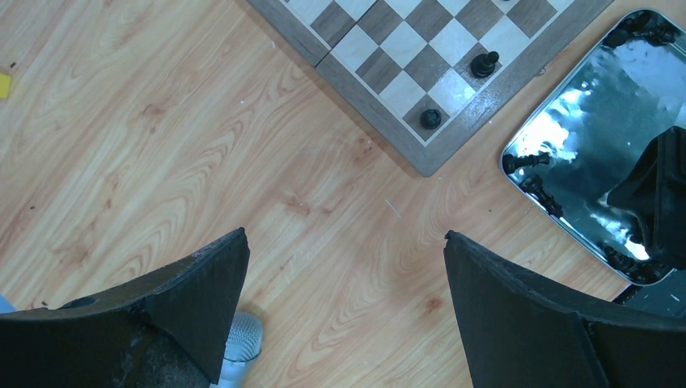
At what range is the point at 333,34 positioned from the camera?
313mm

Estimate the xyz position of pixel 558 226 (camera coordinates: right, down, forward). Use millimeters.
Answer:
(198, 28, 329)

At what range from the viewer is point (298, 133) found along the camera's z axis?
13.77 inches

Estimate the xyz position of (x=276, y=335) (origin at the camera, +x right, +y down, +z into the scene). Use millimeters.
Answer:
(-77, 147, 371)

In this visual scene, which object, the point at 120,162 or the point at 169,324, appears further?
the point at 120,162

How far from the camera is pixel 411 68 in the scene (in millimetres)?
308

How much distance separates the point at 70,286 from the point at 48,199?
0.333ft

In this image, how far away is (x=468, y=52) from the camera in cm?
30.2

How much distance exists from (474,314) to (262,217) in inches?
11.02

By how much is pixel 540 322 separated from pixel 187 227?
365 millimetres

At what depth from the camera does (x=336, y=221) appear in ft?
1.159

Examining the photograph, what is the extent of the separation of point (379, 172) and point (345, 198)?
0.141ft

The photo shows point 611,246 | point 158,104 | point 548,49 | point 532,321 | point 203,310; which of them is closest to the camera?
point 532,321

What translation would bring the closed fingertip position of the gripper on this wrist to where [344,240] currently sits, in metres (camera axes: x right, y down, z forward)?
(-0.004, 0.026, 0.204)

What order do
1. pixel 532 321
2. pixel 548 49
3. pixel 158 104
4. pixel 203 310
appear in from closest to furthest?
pixel 532 321
pixel 203 310
pixel 548 49
pixel 158 104

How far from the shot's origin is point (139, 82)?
0.364 metres

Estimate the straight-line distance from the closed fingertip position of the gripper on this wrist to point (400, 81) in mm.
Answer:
206

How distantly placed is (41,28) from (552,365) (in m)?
0.522

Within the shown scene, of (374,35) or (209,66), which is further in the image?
(209,66)

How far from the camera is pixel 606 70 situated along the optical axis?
0.311 m

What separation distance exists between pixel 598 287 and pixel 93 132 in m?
0.538

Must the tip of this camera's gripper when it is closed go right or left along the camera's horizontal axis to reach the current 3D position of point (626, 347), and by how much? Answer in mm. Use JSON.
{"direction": "right", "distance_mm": 44}

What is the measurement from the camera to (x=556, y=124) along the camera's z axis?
1.048 feet

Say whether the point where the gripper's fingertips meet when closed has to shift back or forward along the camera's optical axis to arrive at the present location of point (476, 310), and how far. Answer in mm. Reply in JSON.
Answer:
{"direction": "back", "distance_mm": 36}

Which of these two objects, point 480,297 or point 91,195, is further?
point 91,195

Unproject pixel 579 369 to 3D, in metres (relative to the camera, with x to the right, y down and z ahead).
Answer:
(0.043, 0.032, 0.064)

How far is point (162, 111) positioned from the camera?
1.193 feet
